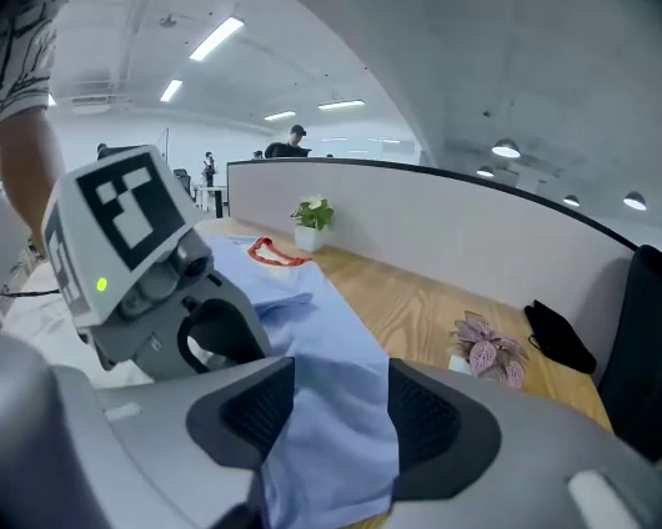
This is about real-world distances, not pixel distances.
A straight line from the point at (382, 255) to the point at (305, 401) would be 39.7 cm long.
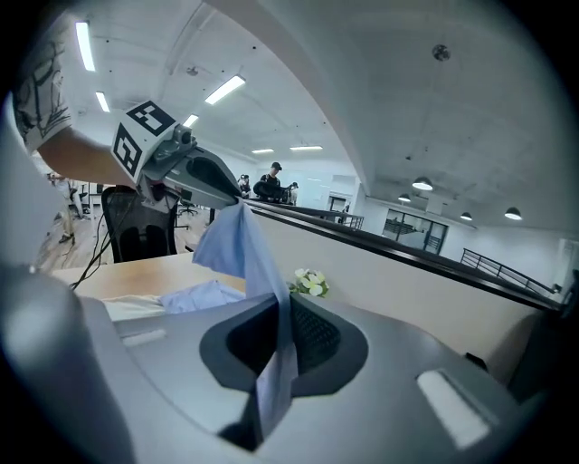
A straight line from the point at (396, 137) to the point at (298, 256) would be 440.3 cm long.
